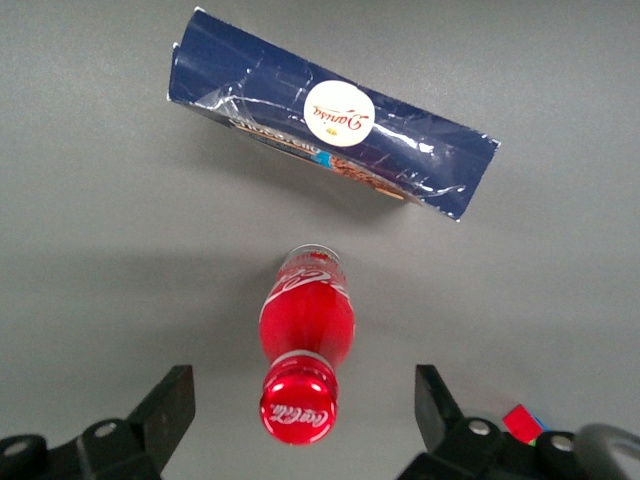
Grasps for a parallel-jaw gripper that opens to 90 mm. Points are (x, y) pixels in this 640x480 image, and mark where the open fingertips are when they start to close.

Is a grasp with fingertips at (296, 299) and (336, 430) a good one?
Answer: Yes

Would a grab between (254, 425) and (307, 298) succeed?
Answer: Yes

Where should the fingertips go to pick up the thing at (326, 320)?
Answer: [[242, 351], [363, 360]]

